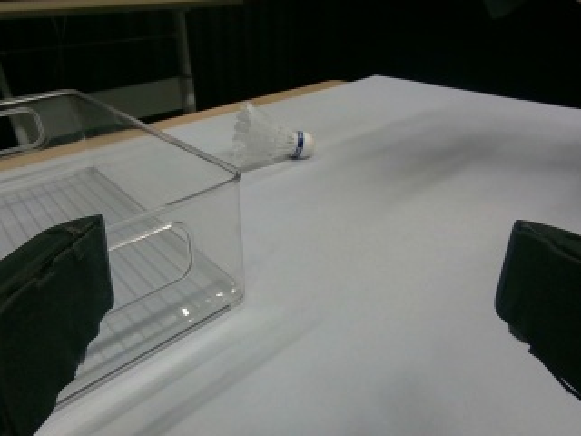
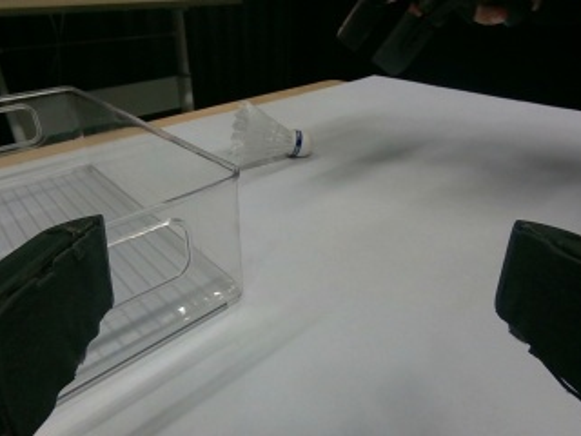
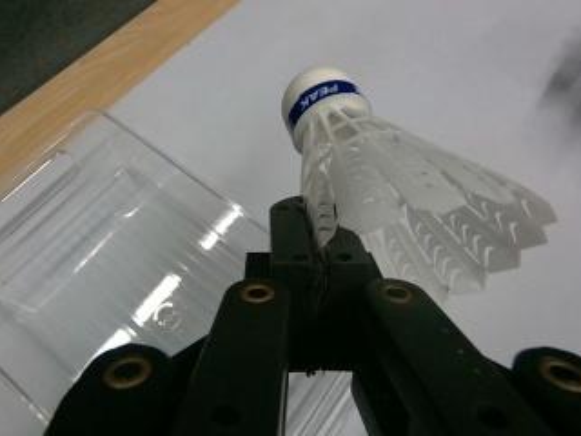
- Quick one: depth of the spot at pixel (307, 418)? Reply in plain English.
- Looks like 27.4cm.
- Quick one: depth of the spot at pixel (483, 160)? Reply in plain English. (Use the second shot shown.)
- 40.6cm.
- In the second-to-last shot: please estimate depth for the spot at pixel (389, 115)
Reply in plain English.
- Depth: 52.7cm.
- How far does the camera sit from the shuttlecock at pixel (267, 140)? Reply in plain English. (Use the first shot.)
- It's about 37.3cm away.
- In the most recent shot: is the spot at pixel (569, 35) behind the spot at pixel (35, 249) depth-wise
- Yes
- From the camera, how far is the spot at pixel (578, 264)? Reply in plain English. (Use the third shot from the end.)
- Somewhere near 7.1cm.
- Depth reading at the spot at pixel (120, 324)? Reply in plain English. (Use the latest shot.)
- Close to 29.1cm.
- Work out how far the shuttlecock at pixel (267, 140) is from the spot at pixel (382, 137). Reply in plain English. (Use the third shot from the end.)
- Straight line: 15.3cm.
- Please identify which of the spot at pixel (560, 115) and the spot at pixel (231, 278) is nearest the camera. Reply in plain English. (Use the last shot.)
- Going with the spot at pixel (231, 278).
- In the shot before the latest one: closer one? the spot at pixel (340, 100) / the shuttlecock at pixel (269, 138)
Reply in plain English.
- Closer: the shuttlecock at pixel (269, 138)
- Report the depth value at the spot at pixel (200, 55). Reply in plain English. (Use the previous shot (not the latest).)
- 219.1cm from the camera.
